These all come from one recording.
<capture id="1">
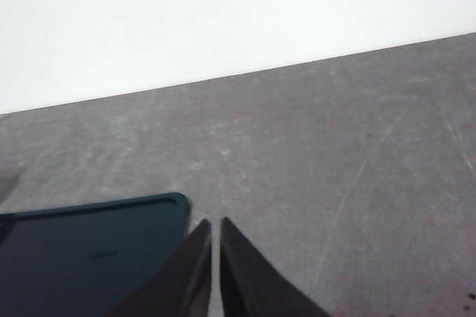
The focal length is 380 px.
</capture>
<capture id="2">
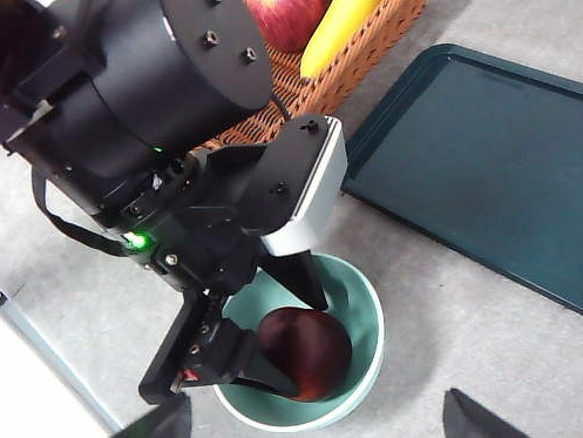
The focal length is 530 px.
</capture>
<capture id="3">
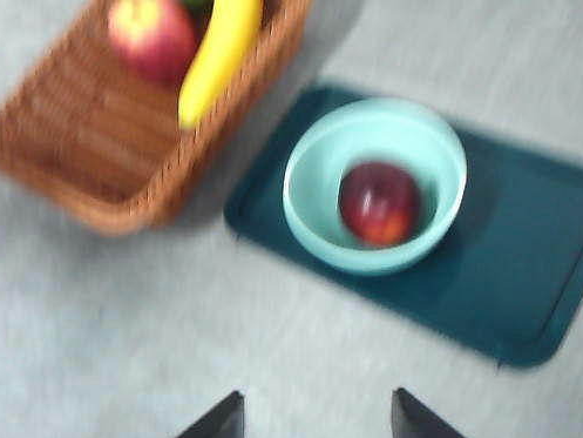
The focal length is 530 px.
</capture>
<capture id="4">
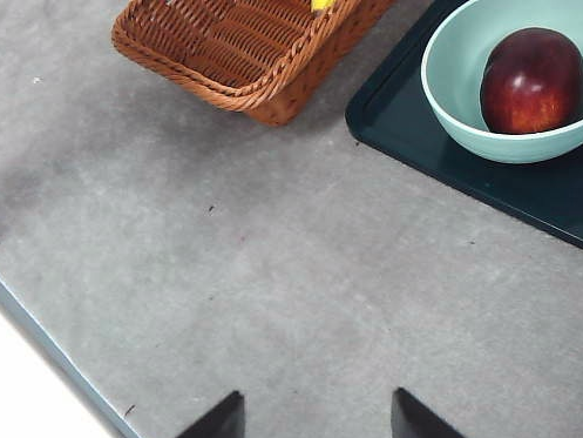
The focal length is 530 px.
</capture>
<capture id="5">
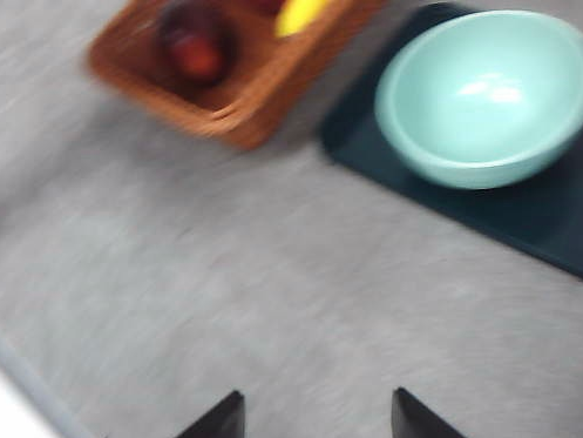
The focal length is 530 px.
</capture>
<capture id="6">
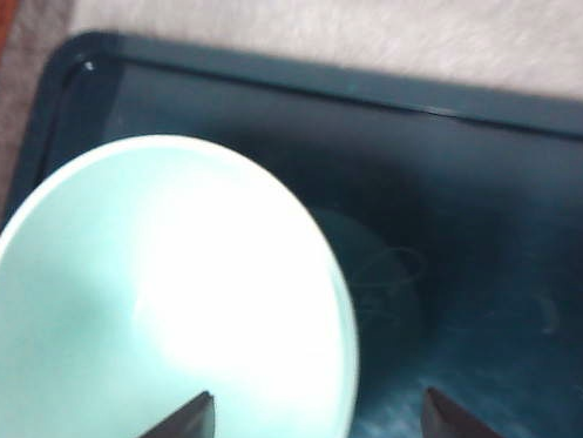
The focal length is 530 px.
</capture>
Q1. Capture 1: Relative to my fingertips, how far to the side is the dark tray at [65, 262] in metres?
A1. 0.153 m to the left

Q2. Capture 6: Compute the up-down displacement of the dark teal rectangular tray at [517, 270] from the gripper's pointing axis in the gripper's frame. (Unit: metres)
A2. 0.014 m up

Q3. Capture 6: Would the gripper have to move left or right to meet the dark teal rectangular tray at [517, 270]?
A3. right

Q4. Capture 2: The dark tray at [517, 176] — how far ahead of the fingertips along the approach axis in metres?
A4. ~0.287 m

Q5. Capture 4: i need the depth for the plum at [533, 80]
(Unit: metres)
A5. ~0.299 m

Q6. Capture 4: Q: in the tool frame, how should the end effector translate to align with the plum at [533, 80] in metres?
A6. 0.122 m to the right and 0.069 m up

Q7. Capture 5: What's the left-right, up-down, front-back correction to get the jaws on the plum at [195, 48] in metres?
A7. 0.097 m to the left, 0.091 m up and 0.361 m forward

